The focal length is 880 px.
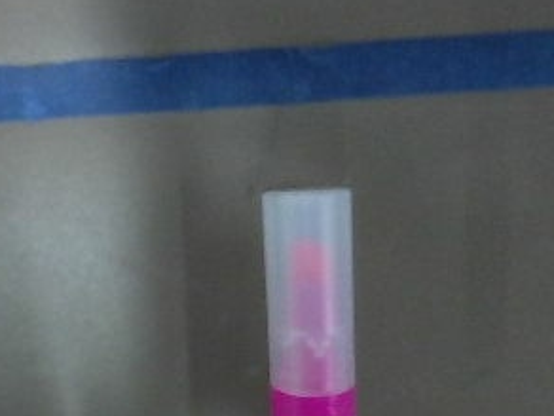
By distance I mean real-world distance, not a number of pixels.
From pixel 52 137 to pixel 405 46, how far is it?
66mm

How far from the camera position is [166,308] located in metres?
0.162

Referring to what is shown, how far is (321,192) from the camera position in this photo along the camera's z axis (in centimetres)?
15.8

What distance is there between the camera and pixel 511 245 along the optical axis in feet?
0.549

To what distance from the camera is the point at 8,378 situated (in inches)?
6.32

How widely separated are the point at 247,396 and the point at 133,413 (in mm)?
22

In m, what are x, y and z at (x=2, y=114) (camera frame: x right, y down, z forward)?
(-0.050, -0.017, 0.157)

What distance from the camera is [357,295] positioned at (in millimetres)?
166

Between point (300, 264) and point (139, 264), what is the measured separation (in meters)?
0.030

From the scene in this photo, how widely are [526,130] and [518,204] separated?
1.3cm

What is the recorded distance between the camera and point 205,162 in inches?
6.35

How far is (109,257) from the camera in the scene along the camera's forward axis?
161mm

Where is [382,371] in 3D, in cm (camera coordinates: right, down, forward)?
(2.0, 3.1, 16.7)

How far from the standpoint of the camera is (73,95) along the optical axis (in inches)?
6.23

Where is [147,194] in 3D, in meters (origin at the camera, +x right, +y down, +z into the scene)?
(-0.024, -0.002, 0.161)

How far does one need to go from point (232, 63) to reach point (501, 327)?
0.231ft

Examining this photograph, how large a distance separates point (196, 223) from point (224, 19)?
36 mm

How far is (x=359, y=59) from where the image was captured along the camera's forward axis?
6.41 inches
